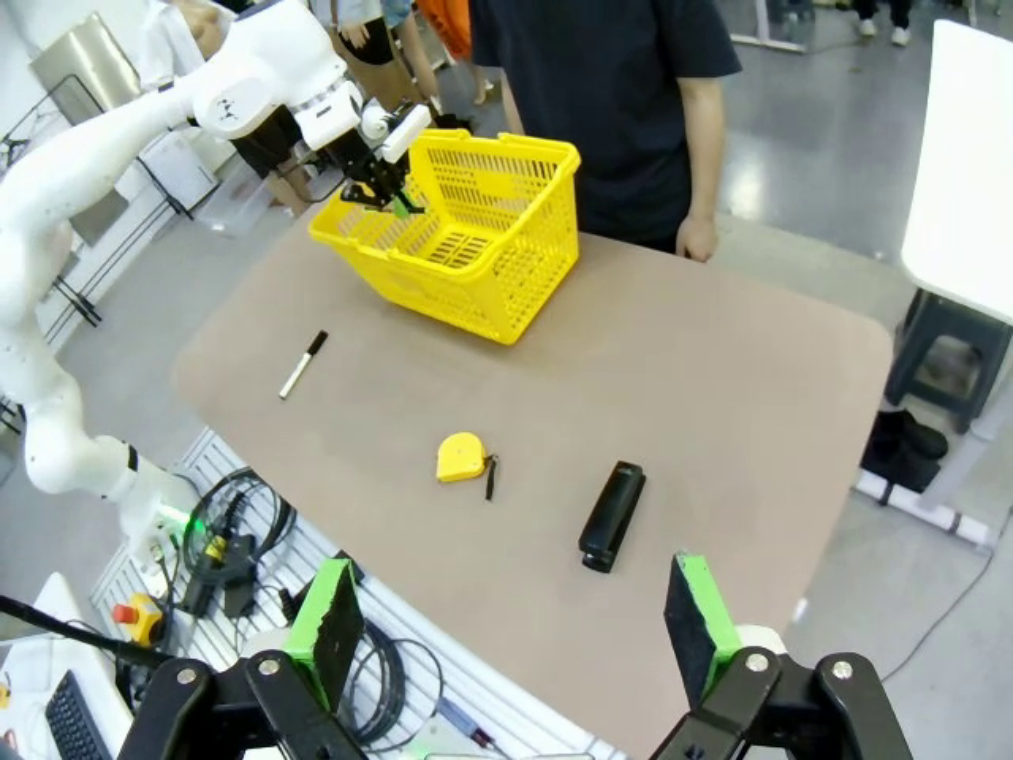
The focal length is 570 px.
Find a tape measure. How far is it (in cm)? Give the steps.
Position in the image: (459, 459)
Endpoints: (438, 450), (494, 472)
Apparent size = sqrt((494 - 438)^2 + (472 - 450)^2) = 60 px
Physical size ≈ 7.5 cm
Depth = focal length * physical size / apparent size = 570 * 7.5 / 60 = 71.2 cm
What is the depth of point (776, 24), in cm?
276.1
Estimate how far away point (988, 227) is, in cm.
66.0
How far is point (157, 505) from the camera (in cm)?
93.6
